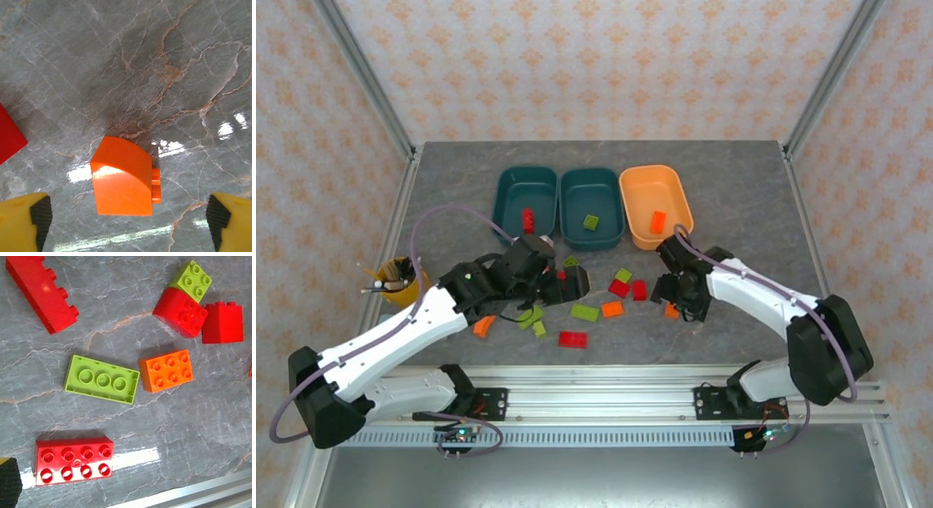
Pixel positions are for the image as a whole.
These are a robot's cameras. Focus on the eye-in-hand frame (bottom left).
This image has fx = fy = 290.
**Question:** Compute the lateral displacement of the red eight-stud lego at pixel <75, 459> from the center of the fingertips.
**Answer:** Left: 7.0 centimetres.

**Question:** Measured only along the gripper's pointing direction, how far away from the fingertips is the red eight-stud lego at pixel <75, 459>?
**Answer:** Approx. 11.1 centimetres.

